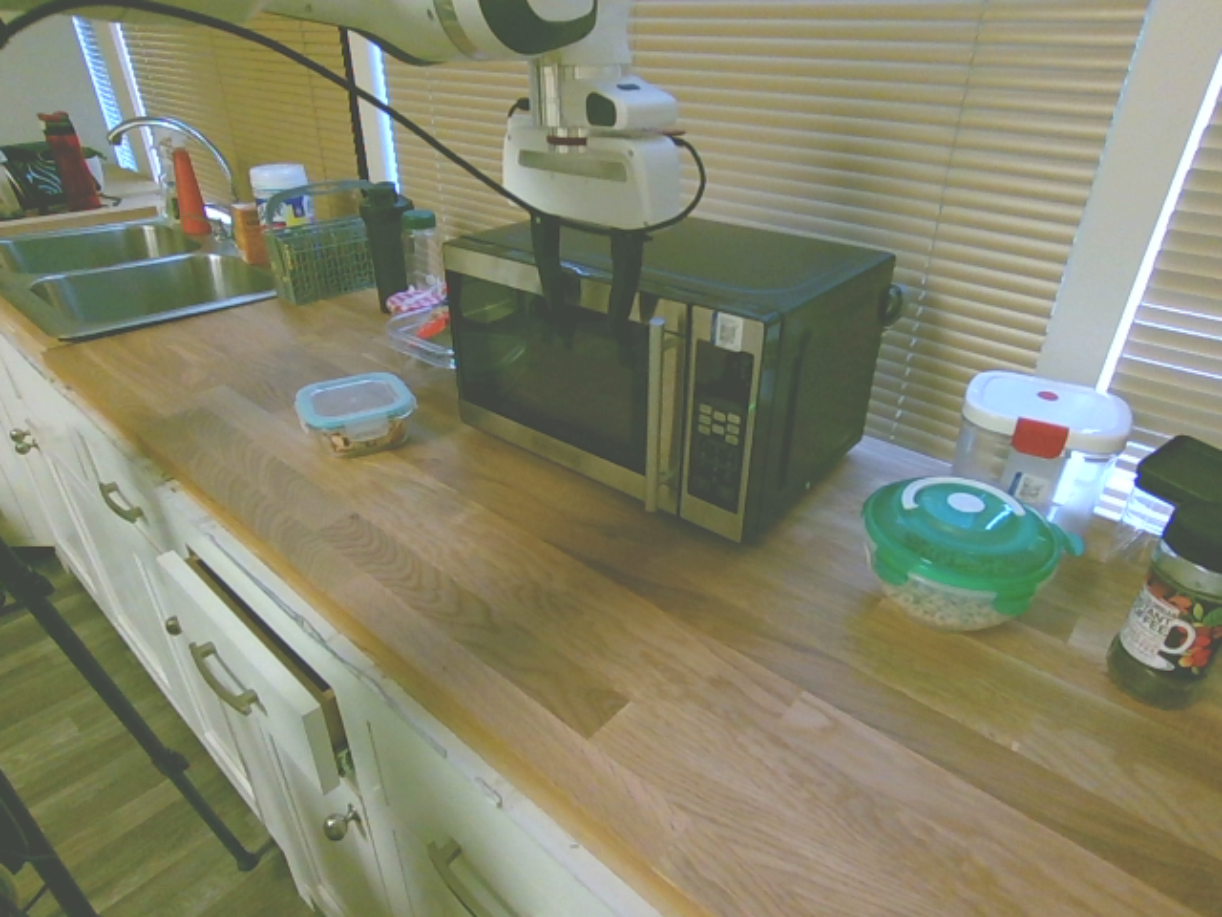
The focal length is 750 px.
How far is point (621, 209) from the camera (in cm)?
62.7
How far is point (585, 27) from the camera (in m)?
0.55
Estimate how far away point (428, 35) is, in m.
0.56
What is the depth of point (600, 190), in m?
0.64
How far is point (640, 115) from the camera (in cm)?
57.7
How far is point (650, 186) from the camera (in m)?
0.59
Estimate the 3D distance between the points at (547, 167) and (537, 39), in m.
0.15
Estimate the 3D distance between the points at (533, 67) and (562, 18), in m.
0.09
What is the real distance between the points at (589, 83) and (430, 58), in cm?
12.7
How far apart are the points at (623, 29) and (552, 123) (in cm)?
9.1
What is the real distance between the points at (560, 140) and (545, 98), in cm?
3.5
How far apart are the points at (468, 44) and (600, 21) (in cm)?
10.9
